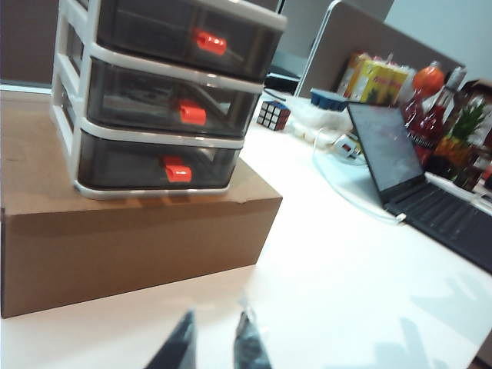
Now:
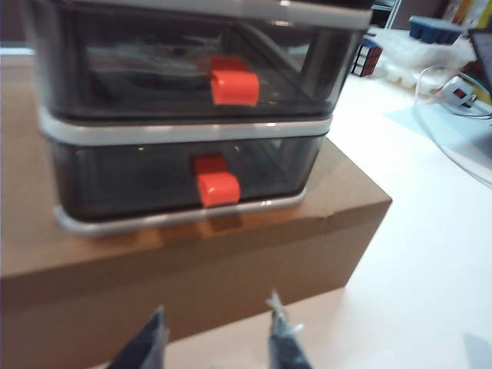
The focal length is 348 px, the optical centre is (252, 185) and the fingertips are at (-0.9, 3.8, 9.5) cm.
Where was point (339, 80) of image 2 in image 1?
[247, 120]
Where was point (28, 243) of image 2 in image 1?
[59, 198]
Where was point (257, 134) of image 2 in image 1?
[203, 144]
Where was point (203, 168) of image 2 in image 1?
[169, 162]
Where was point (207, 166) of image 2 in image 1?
[172, 161]
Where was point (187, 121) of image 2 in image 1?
[165, 132]
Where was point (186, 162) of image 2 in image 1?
[158, 159]
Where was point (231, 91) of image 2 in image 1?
[191, 117]
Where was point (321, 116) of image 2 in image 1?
[239, 138]
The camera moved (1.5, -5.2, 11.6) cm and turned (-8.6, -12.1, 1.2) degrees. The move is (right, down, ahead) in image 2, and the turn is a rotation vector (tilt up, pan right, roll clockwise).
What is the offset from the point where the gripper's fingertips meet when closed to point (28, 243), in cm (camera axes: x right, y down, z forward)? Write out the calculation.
Same point in image 1: (59, 198)
Lens distortion: small
Without the rotation = (59, 198) rotated by (8.6, 12.1, -1.2) degrees = (145, 150)
Parallax in x = 145 − 28 = 117 px
Pixels from centre = 145 − 252 = -107 px
Depth = (focal length × move right − pixels from centre × move ahead) / parallax = (348 × 1.5 − (-107) × 11.6) / 117 = (522 − (-1241.2)) / 117 = 1763.2 / 117 = 15.1 cm
Right of the camera = (x − centre x) × depth / focal length = (28 − 252) × 15.1 / 348 = -9.7 cm
Down from the camera = (y − centre y) × depth / focal length = (243 − 185) × 15.1 / 348 = 2.5 cm
Offset = (right, down, depth) − fingertips = (-9.7, 2.5, 15.1) − (-0.9, 3.8, 9.5) = (-8.8, -1.3, 5.6) cm
Between the fingers? no
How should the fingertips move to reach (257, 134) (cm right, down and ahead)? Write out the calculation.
Same point in image 1: (203, 144)
Lens distortion: small
Without the rotation = (203, 144) rotated by (8.6, 12.1, -1.2) degrees = (275, 90)
Parallax in y = 90 − 134 = -44 px
Pixels from centre = 90 − 185 = -95 px
Depth = (focal length × move down − pixels from centre × move ahead) / parallax = (348 × (-5.2) − (-95) × 11.6) / (-44) = (-1809.6 − (-1102)) / (-44) = -707.6 / (-44) = 16.1 cm
Right of the camera = (x − centre x) × depth / focal length = (257 − 252) × 16.1 / 348 = 0.2 cm
Down from the camera = (y − centre y) × depth / focal length = (134 − 185) × 16.1 / 348 = -2.4 cm
Offset = (right, down, depth) − fingertips = (0.2, -2.4, 16.1) − (-0.9, 3.8, 9.5) = (1.1, -6.2, 6.6) cm
Between the fingers? no
